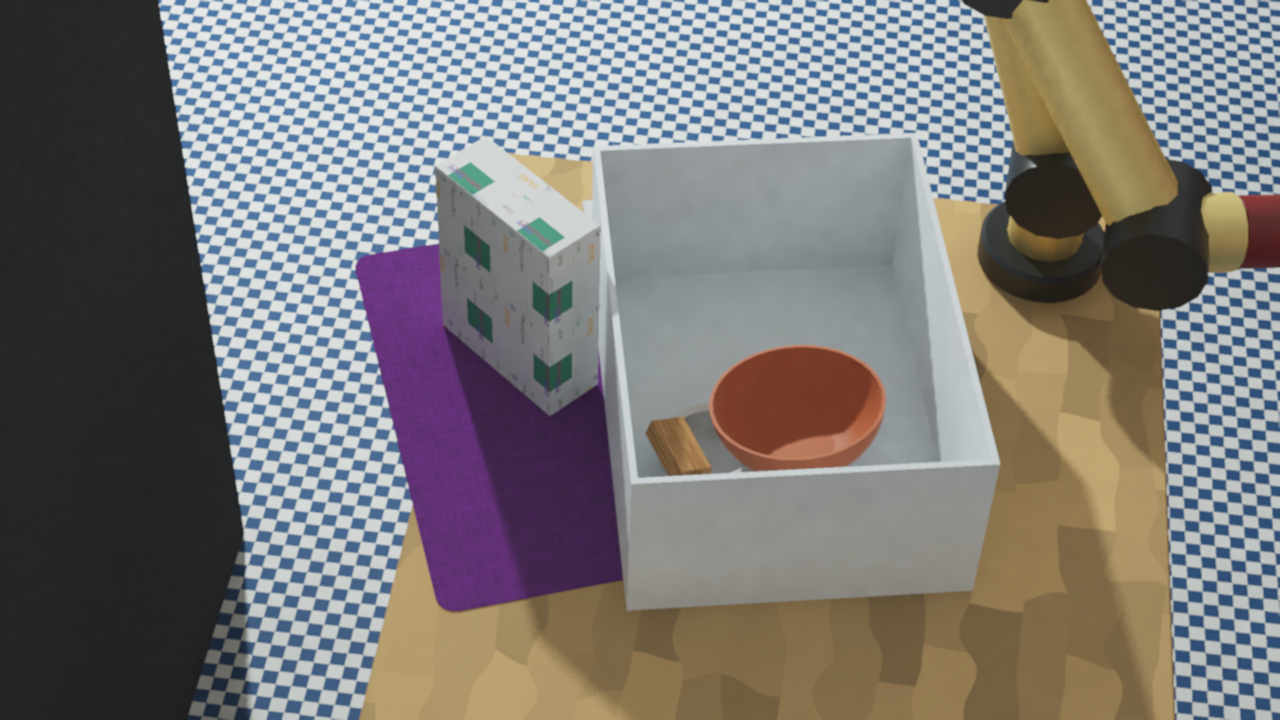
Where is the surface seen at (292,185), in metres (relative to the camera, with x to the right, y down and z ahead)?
(-0.502, -0.252, 3.345)

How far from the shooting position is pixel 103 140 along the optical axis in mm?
2162

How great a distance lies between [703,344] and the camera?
2185mm

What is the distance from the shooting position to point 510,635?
6.425 ft

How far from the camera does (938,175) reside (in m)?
3.394

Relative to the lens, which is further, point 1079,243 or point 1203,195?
point 1079,243

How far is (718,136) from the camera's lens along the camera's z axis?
3.439m

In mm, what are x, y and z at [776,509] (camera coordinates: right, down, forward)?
(112, 122, 1894)

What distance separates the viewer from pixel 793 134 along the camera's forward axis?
11.308 feet

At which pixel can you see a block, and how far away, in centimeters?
[677,447], 203.3 centimeters

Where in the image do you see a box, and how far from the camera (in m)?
(519, 274), 2.028 m

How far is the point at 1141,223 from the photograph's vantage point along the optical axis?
2.028m

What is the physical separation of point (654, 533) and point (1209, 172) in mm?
1773

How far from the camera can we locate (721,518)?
1.896 meters

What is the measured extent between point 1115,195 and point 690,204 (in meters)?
0.396

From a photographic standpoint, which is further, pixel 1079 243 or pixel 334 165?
pixel 334 165

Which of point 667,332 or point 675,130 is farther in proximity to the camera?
point 675,130

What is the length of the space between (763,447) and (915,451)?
0.478 feet

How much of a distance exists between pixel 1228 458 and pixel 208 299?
54.72 inches
